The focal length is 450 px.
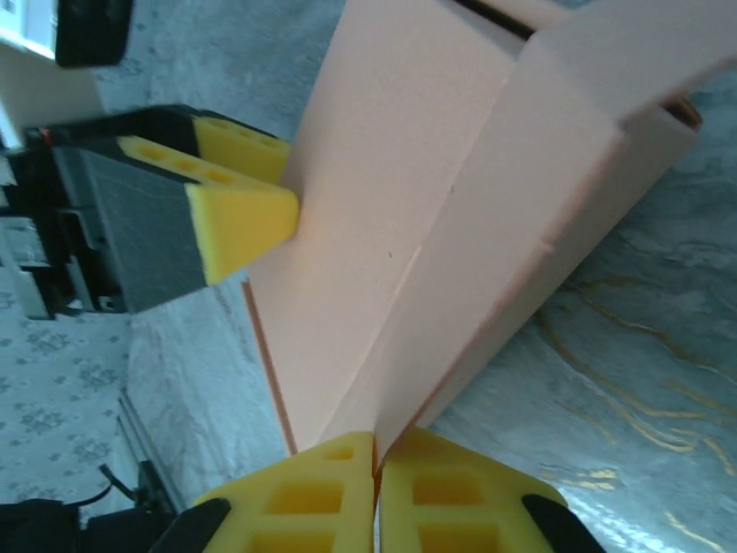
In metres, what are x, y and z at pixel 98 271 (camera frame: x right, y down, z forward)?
(-0.101, -0.002, 0.166)

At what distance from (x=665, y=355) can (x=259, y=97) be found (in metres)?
0.29

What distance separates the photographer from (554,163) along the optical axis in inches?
2.43

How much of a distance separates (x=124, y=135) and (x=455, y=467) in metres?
0.18

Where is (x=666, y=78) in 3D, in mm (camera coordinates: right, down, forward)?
(35, -23, 52)

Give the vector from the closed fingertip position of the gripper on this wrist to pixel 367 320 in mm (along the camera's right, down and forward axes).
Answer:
(-2, -23, 31)

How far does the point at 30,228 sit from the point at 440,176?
13.6 centimetres

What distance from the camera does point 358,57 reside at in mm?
135

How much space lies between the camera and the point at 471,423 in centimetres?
15.4

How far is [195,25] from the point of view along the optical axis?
45.5 cm

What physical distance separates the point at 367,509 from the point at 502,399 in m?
0.09

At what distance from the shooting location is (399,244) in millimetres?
113

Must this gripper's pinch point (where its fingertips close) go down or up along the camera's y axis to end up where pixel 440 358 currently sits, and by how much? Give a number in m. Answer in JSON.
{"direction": "up", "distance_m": 0.021}

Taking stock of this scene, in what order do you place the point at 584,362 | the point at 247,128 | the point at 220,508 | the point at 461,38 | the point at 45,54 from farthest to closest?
1. the point at 247,128
2. the point at 45,54
3. the point at 584,362
4. the point at 461,38
5. the point at 220,508

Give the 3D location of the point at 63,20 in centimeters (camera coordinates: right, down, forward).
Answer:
(-10.0, -8.4, 14.5)

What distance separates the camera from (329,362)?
0.468 ft

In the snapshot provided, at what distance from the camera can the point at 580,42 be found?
0.06 m

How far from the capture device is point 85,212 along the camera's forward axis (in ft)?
0.49

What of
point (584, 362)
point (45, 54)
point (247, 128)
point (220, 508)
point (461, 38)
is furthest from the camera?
point (247, 128)

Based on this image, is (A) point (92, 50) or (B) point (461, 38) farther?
(A) point (92, 50)

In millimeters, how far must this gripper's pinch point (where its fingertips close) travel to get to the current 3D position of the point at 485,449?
71

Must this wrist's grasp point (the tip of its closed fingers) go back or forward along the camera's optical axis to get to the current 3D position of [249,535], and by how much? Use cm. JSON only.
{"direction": "back", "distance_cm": 3.6}

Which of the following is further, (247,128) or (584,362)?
(247,128)

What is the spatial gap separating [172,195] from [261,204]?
0.092 feet

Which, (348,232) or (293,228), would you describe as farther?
(293,228)

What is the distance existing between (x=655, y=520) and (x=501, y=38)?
0.12 m

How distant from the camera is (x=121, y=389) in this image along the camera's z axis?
2.285 feet
